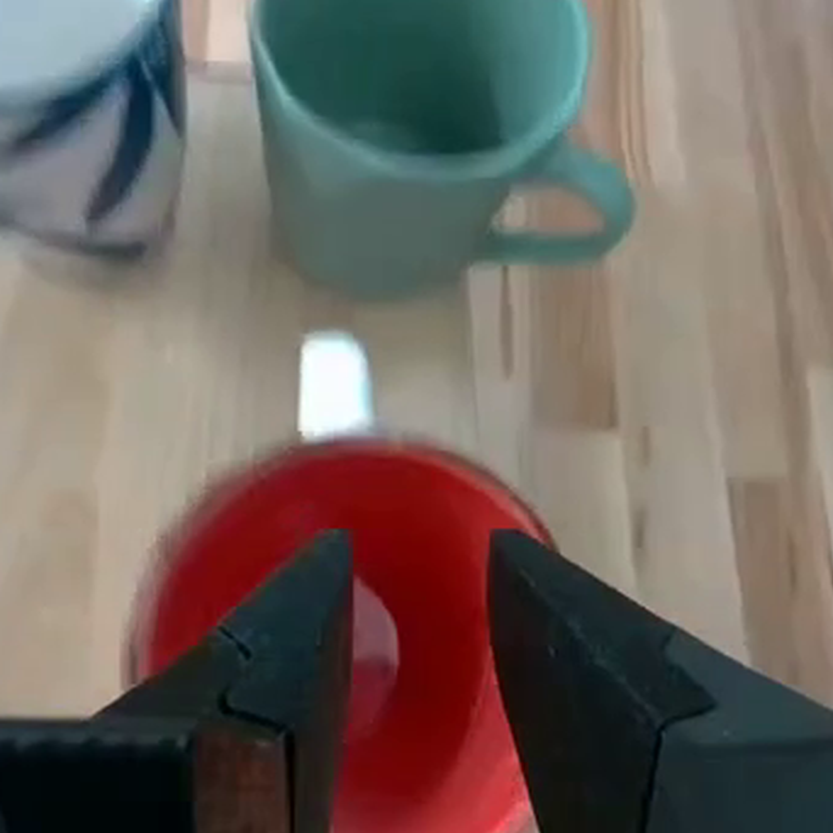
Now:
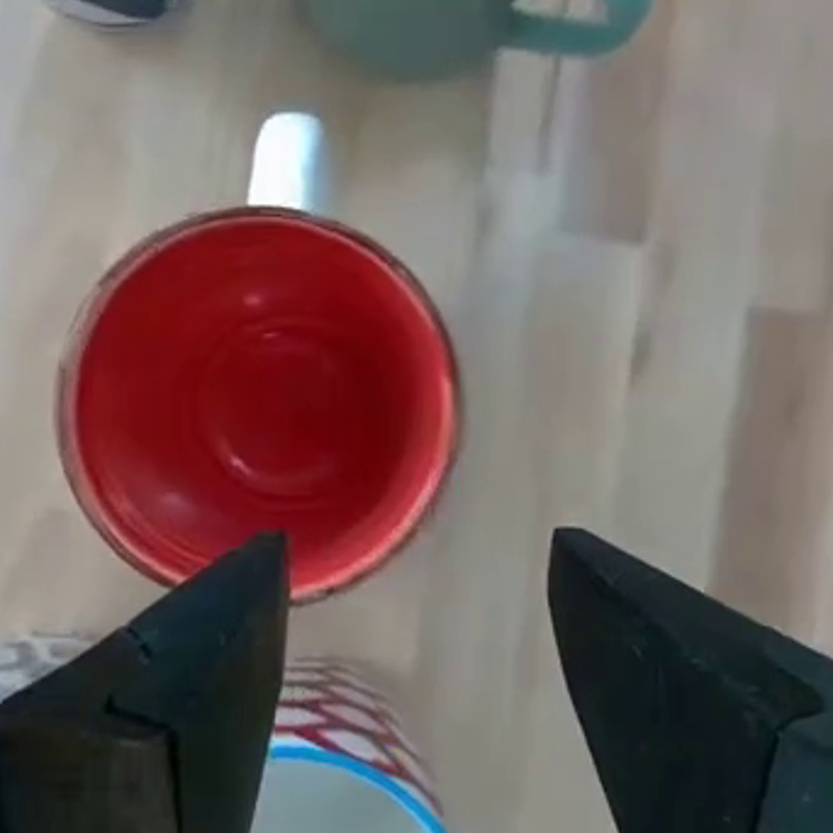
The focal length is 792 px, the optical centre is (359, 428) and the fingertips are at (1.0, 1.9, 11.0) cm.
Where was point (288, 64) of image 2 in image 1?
[270, 295]
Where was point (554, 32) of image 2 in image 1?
[528, 248]
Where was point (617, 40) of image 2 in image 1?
[600, 250]
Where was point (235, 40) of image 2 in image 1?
[215, 277]
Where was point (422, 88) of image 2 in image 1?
[400, 306]
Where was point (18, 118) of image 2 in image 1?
out of view
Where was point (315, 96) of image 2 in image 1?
[298, 322]
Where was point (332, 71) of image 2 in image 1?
[312, 298]
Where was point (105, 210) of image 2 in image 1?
[87, 457]
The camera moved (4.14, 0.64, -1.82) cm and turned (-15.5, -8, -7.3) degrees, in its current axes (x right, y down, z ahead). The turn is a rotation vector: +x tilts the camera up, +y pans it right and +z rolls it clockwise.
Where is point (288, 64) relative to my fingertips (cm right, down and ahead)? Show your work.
Match in image 1: (270, 295)
Lens distortion: small
Without the rotation = (270, 295) rotated by (15.5, 8, 7.3) degrees = (412, 55)
Shift in x = 412 - 288 = 124 px
Pixels from centre = 412 - 359 = 53 px
Depth = (focal length * move right - pixels from centre * move ahead) / shift = (792 * 4.14 - 53 * (-1.82)) / 124 = (3278.88 - (-96.46)) / 124 = 3375.34 / 124 = 27.2 cm
Right of the camera = (x - centre x) * depth / focal length = (288 - 359) * 27.2 / 792 = -2.4 cm
Down from the camera = (y - centre y) * depth / focal length = (64 - 428) * 27.2 / 792 = -12.5 cm
From the fingertips = (right, down, depth) - fingertips = (-2.4, -12.5, 27.2) - (1.0, 1.9, 11.0) = (-3.4, -14.4, 16.2) cm
Between the fingers? no
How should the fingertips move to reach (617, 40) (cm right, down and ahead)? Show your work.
Match in image 1: (600, 250)
Lens distortion: small
Without the rotation = (600, 250) rotated by (15.5, 8, 7.3) degrees = (800, 32)
Shift in x = 800 - 617 = 183 px
Pixels from centre = 800 - 359 = 441 px
Depth = (focal length * move right - pixels from centre * move ahead) / shift = (792 * 4.14 - 441 * (-1.82)) / 183 = (3278.88 - (-802.62)) / 183 = 4081.5 / 183 = 22.3 cm
Right of the camera: about 7.3 cm
Down from the camera: about -11.1 cm
From the fingertips = (right, down, depth) - fingertips = (7.3, -11.1, 22.3) - (1.0, 1.9, 11.0) = (6.3, -13.0, 11.3) cm
Between the fingers? no
